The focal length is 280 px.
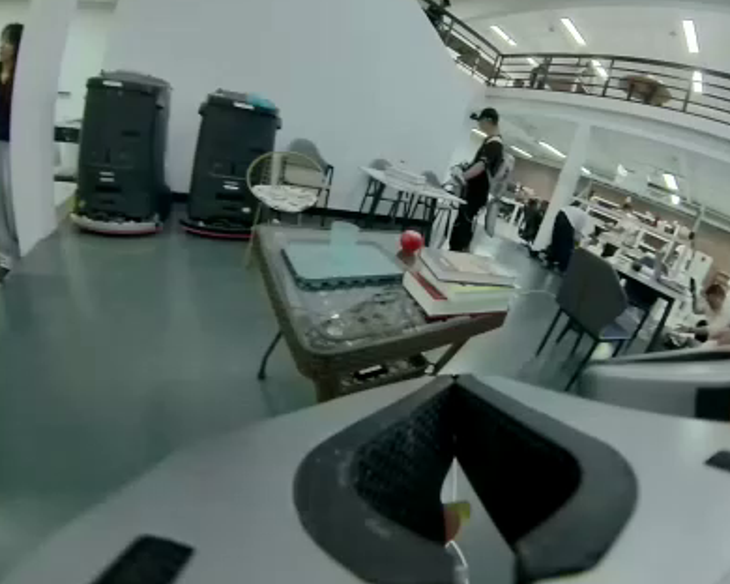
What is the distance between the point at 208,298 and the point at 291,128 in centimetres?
186.5

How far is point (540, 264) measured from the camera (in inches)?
143.30

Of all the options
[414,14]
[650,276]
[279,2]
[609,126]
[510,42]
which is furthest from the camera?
[510,42]

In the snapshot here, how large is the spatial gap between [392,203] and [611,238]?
10.878 feet

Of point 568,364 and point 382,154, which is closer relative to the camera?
point 568,364

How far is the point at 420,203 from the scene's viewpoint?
11.392 ft

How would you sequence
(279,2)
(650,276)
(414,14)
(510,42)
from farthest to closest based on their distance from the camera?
(510,42), (414,14), (279,2), (650,276)

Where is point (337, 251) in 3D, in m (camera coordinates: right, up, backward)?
(-0.078, 0.112, -0.809)

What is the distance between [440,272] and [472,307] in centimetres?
12.8

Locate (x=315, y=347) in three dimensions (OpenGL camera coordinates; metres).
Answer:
(-0.088, -0.098, -0.520)

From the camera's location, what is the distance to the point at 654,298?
70.56 inches

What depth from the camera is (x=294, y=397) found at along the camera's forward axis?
120.2cm

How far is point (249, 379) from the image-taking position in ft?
4.060

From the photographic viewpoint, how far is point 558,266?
343.7 cm

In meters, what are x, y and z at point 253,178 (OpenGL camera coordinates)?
(-0.847, 0.794, -1.994)

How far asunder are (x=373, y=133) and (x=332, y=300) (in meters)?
2.841

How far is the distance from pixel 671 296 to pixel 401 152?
3.101 meters

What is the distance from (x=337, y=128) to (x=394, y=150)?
75.6 cm

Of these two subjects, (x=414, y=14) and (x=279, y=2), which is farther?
(x=414, y=14)

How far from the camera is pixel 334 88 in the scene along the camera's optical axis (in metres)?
2.459

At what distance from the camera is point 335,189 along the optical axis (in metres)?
3.084

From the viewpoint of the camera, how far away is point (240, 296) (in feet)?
5.512
